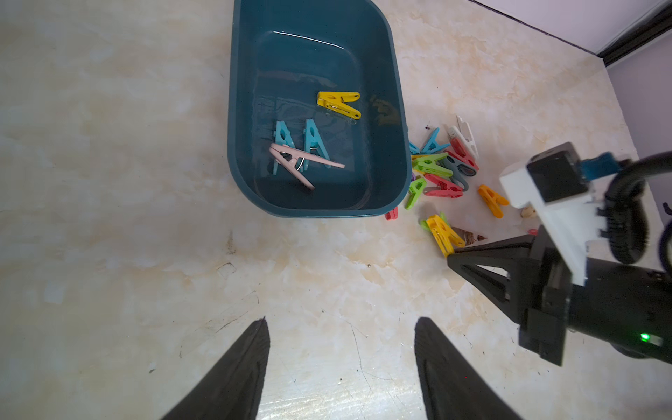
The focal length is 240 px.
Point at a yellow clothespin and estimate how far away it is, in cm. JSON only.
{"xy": [338, 104], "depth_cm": 27.9}
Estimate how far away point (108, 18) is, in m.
0.23
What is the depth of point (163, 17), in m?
0.25
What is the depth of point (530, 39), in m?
0.49
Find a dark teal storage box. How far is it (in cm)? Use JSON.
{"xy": [385, 91], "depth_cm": 26.2}
